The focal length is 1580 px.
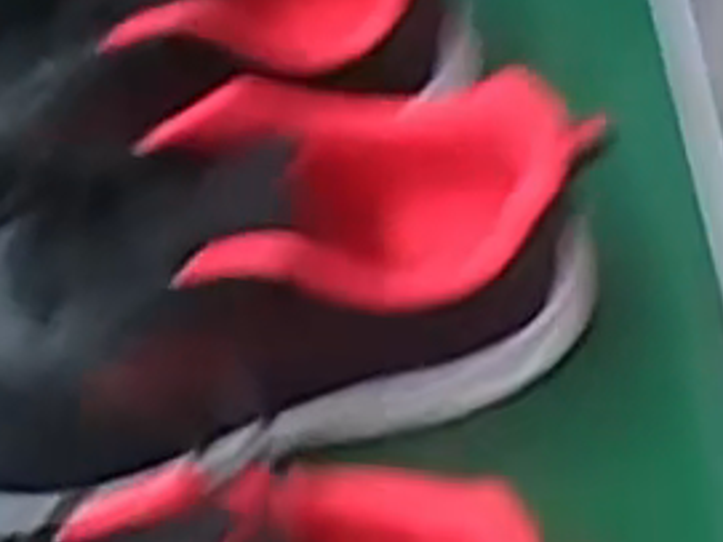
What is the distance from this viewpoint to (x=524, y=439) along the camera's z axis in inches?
19.92

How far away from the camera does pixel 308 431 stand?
19.68 inches

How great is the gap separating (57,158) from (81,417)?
0.081 metres

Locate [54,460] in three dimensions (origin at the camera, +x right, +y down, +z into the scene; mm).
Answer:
(-93, 57, 471)

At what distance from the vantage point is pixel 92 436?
0.468 metres

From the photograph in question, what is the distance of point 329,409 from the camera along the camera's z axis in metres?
0.498

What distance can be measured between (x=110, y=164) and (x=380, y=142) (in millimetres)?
90

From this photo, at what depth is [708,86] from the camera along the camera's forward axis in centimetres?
67.2

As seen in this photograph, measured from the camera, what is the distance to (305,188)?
1.664 feet

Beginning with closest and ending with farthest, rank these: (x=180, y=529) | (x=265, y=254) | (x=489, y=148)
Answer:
(x=180, y=529) < (x=265, y=254) < (x=489, y=148)

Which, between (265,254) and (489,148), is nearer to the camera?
(265,254)

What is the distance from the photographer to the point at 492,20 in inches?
24.58

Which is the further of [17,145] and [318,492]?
[17,145]

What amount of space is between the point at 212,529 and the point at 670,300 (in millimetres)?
197

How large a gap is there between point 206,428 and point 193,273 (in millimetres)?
59

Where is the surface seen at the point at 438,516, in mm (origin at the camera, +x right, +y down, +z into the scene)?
(20, 65, 424)

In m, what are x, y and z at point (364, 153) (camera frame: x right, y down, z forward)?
(0.001, -0.037, 0.506)

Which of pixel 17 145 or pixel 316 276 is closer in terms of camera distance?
pixel 316 276

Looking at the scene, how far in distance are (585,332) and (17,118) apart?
19.8 cm

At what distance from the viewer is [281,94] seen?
484 millimetres

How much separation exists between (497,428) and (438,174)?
8.3cm

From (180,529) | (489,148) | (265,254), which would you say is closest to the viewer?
(180,529)

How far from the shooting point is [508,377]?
0.509m
